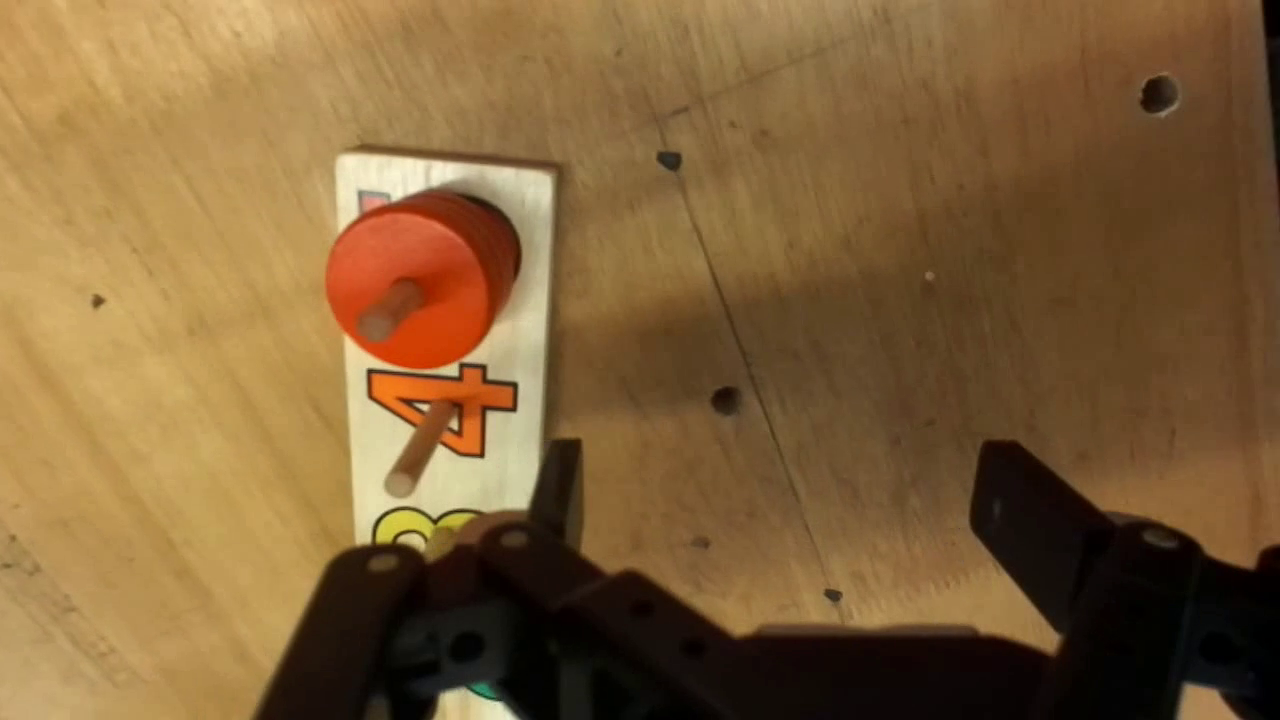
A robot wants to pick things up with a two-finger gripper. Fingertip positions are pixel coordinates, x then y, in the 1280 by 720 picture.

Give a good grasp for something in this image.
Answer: [[293, 262], [558, 335]]

